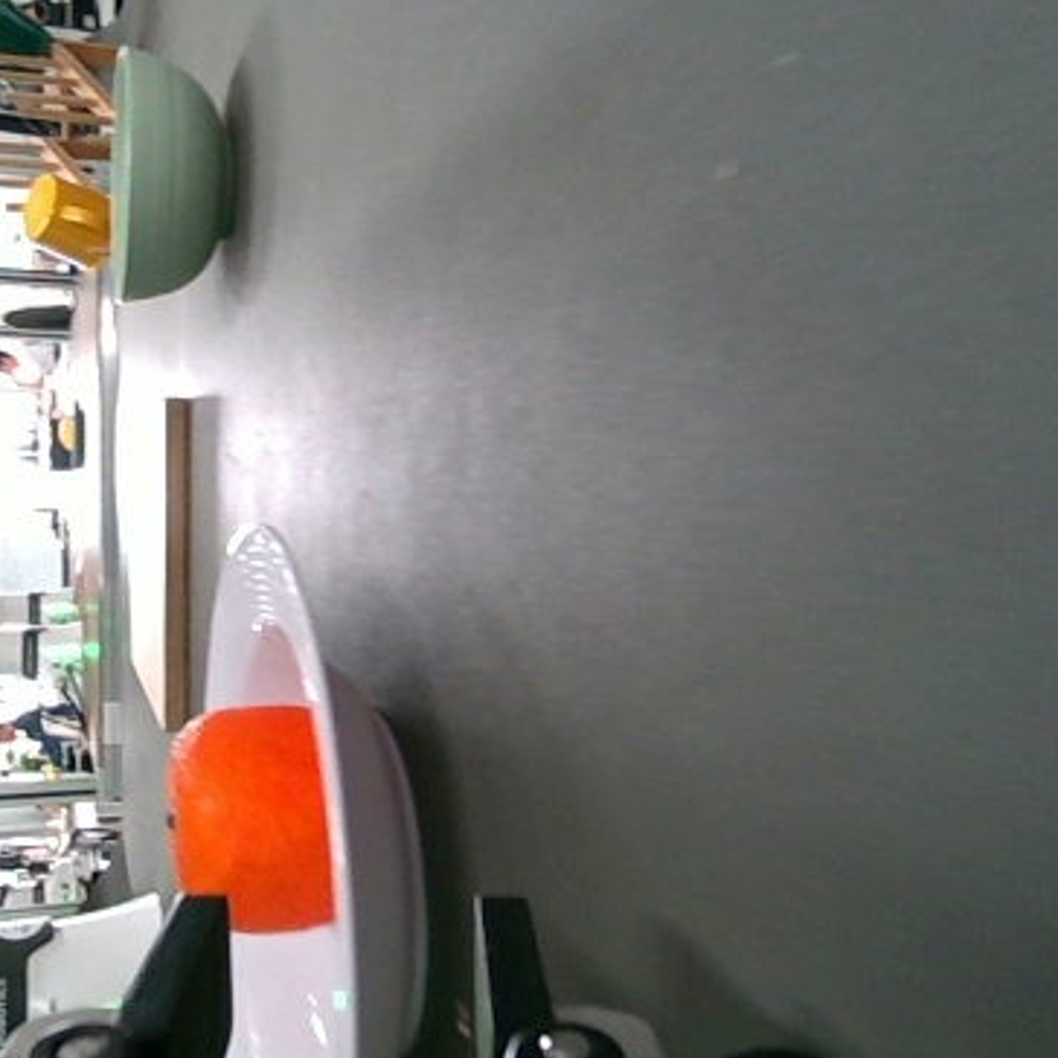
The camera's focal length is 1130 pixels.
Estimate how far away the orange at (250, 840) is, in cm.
30.8
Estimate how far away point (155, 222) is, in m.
0.57
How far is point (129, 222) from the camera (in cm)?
56.1
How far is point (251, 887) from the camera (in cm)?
29.9
